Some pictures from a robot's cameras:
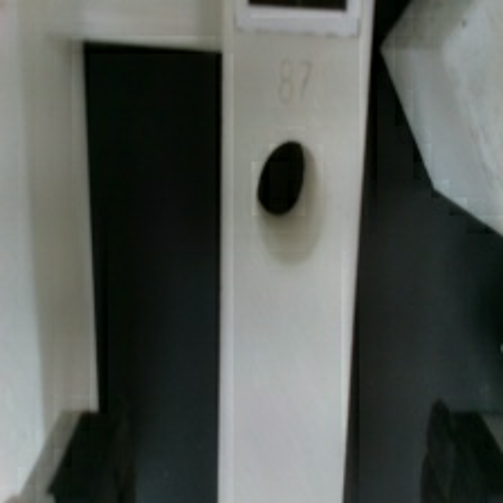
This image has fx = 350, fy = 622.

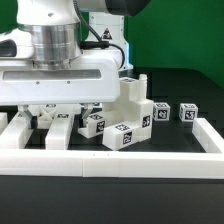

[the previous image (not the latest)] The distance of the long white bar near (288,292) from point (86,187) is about 2.5 inches.
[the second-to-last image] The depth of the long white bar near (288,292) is 3.1 inches.
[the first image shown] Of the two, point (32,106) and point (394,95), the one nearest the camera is point (32,106).
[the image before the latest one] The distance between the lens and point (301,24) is 2.8 inches.
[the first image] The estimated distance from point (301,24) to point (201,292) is 2.2 inches.
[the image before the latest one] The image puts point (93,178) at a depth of 4.1 inches.
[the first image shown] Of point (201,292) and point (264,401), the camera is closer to point (264,401).
